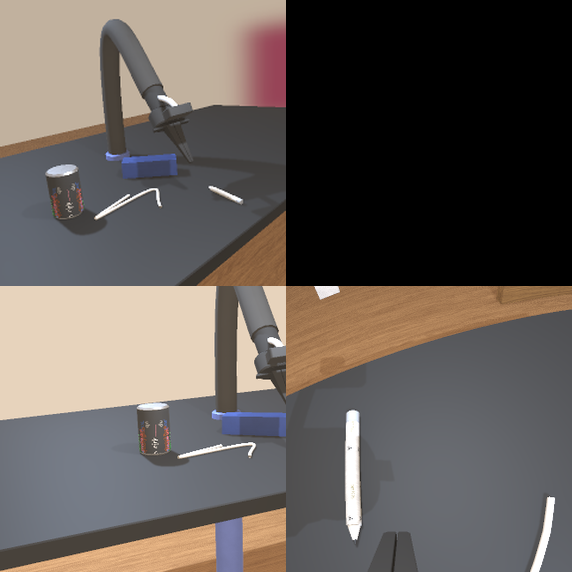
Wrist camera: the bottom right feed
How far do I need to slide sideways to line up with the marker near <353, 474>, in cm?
Left: 4.2 cm
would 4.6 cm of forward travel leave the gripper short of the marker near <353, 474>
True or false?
True
